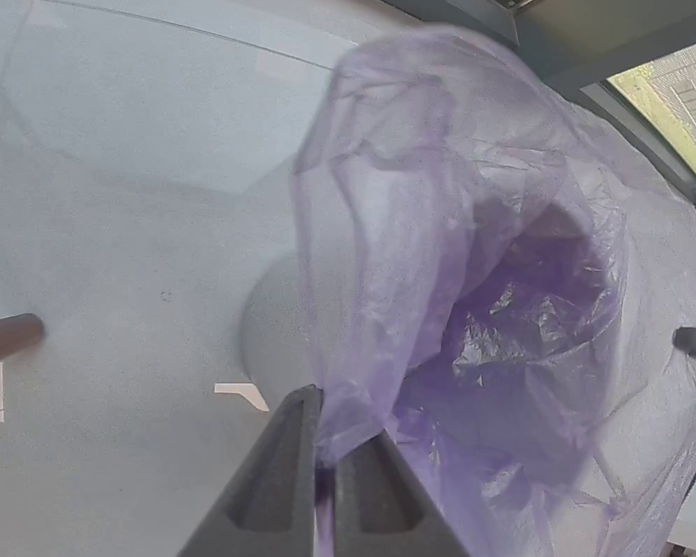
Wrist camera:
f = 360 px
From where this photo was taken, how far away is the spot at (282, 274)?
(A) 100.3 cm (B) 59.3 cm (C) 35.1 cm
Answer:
C
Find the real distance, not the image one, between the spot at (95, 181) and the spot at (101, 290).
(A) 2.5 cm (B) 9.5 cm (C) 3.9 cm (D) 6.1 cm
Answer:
B
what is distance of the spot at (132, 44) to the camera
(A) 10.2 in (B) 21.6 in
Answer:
A
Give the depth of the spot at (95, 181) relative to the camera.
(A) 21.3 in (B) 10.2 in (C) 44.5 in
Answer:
B
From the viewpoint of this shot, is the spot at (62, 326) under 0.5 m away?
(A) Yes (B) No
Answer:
A
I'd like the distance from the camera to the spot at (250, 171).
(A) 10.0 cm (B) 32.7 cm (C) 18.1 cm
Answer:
B
